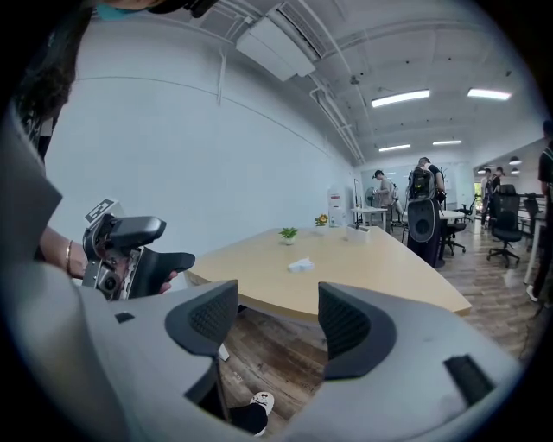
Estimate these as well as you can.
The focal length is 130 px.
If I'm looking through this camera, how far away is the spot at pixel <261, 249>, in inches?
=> I'd estimate 28.5 inches.
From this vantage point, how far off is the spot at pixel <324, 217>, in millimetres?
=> Estimated at 901 millimetres.
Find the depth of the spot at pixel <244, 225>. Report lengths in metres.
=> Maybe 1.222 metres.
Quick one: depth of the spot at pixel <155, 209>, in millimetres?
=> That's 689 millimetres.
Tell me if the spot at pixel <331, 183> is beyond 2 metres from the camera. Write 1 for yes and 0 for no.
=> 1
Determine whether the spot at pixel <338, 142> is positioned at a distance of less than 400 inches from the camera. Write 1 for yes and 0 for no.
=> 1
